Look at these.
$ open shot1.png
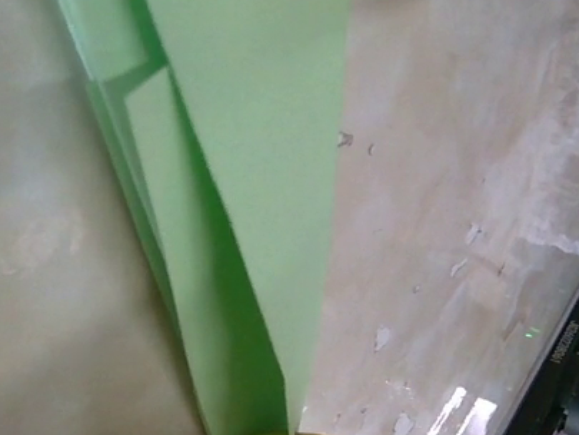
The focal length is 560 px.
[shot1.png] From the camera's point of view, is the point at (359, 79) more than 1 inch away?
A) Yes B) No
A) Yes
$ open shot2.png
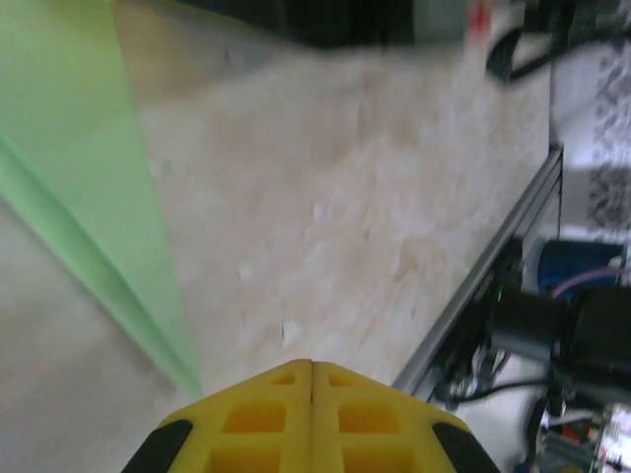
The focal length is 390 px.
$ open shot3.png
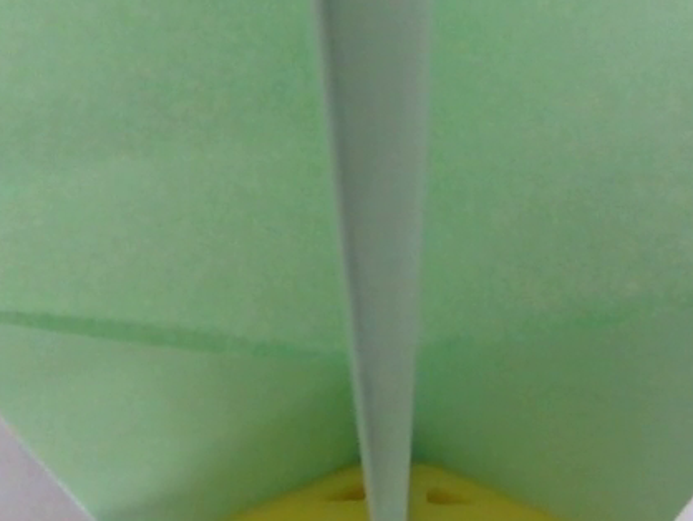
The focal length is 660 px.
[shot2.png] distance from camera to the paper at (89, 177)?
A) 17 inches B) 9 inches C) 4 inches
C) 4 inches
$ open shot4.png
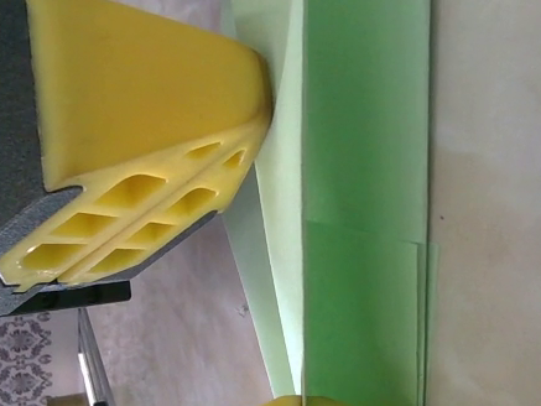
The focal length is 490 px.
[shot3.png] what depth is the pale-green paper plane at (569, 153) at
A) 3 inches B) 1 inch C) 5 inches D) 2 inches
A) 3 inches
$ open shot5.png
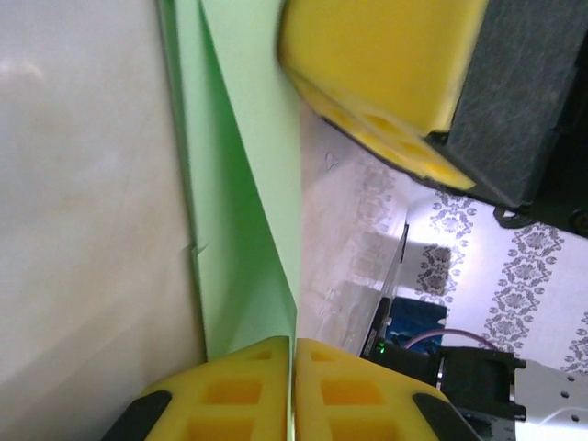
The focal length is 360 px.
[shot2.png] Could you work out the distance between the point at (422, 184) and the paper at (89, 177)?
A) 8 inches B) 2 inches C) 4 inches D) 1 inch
A) 8 inches
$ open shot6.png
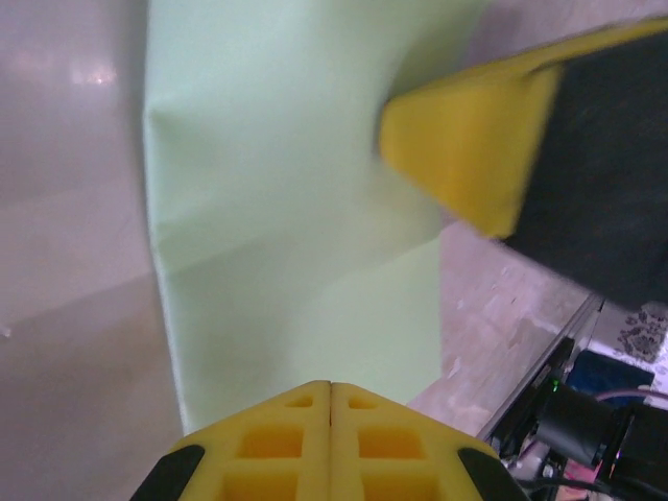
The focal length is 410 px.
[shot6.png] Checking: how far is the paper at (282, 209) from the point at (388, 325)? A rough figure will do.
3 inches
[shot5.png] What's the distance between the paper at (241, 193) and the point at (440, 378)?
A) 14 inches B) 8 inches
A) 14 inches
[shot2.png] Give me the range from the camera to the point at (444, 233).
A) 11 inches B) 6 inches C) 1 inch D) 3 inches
A) 11 inches
